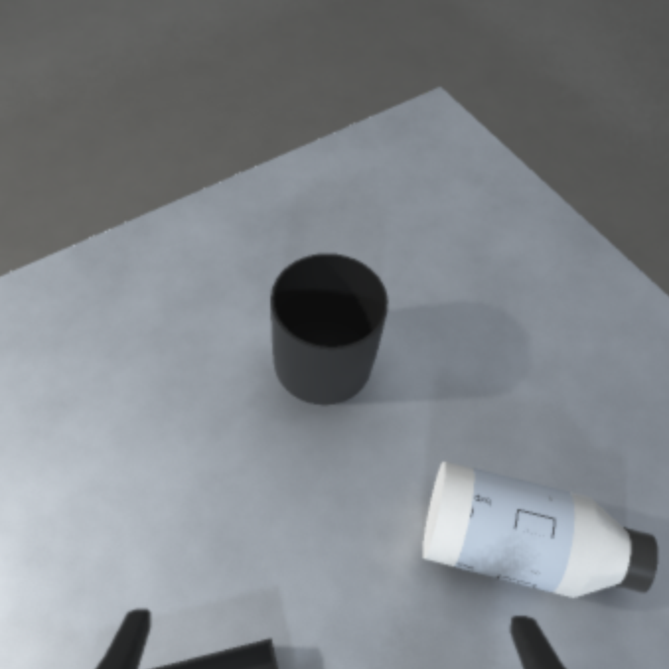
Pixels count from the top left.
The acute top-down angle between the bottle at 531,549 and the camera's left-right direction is 13°.
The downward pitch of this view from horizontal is 57°.
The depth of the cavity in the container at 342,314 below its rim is 64 millimetres.
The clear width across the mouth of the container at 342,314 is 62 millimetres.
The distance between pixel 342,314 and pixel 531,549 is 183 millimetres.
